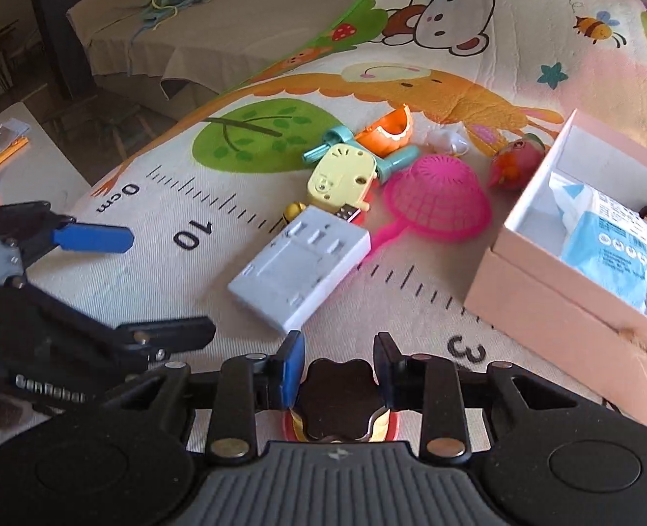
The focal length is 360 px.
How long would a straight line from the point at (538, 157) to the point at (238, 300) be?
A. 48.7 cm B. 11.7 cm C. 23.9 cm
C
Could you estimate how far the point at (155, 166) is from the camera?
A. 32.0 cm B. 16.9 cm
A
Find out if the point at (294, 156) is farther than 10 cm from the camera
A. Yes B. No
A
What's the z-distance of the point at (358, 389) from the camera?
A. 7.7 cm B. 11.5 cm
B
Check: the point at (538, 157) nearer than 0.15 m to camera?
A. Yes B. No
B
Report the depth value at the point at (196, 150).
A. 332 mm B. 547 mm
A
